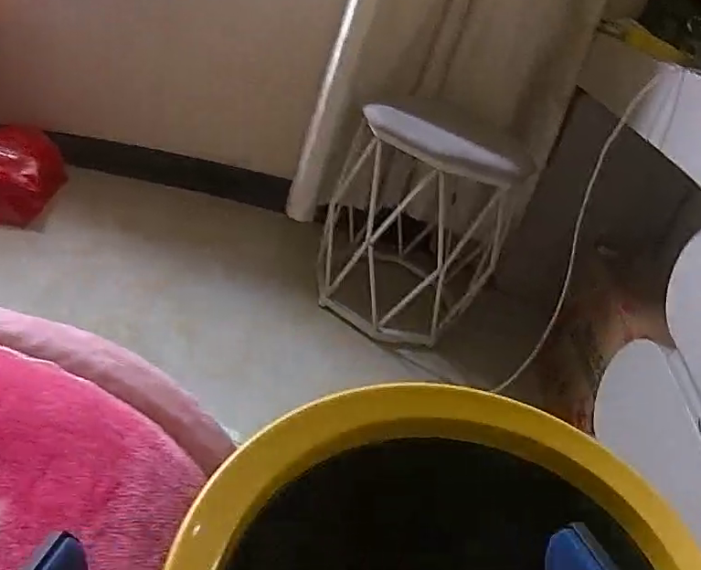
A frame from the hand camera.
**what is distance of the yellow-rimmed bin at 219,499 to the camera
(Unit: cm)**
I'd say 19.1 cm.

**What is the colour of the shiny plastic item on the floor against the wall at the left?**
Red

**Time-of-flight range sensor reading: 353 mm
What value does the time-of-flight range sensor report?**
353 mm

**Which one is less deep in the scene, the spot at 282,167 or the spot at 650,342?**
Pretty sure it's the spot at 650,342.

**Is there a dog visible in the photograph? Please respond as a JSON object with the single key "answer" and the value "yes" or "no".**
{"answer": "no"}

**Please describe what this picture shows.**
The picture shows a room with a round yellow-rimmed container in the foreground, a pink plush item on the left, a white wire-framed stool near a curtain, and a red shiny item on the pale floor by the wall.

